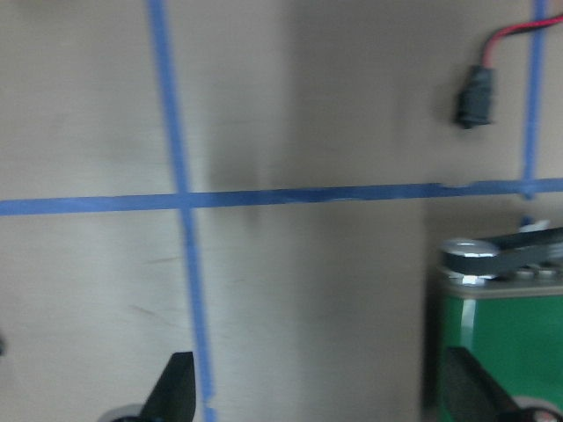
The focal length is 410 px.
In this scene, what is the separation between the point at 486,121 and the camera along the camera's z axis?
0.269 metres

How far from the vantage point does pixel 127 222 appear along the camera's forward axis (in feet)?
0.873

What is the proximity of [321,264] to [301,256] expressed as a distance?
16mm

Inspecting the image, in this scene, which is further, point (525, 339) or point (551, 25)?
point (551, 25)

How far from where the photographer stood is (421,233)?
0.940 feet

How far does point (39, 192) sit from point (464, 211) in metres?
0.283

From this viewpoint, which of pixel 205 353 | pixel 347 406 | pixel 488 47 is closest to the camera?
pixel 488 47

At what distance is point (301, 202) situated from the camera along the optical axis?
0.899 feet

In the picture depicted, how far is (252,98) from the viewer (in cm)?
25.5

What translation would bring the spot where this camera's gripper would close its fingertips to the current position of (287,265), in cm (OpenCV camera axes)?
(-1.0, -2.1, 12.3)

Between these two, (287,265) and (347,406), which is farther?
(347,406)

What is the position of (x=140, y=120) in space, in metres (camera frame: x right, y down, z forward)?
(-0.089, -0.057, 0.252)

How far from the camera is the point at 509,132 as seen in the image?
0.276 m

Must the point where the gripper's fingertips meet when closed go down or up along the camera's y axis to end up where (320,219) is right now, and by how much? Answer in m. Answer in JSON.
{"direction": "up", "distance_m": 0.053}

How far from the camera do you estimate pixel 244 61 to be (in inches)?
9.84

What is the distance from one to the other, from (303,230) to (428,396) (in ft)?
0.567

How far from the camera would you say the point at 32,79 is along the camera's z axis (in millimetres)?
241

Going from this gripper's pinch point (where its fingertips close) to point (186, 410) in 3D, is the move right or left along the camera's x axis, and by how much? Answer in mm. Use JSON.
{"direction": "left", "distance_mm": 44}

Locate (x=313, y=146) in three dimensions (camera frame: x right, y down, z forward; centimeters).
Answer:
(1.9, -4.3, 26.6)

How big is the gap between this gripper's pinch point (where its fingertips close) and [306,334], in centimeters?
14.0

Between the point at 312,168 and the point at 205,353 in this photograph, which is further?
the point at 205,353

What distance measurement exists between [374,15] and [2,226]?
26.9 cm

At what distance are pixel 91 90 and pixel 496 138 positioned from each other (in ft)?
0.864

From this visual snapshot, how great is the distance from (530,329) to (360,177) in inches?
5.37

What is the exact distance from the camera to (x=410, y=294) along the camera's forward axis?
29.7 cm

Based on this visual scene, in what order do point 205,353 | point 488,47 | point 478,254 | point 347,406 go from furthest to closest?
point 347,406 > point 205,353 > point 488,47 > point 478,254

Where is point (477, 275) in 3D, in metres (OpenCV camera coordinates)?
(0.114, 0.037, 0.241)
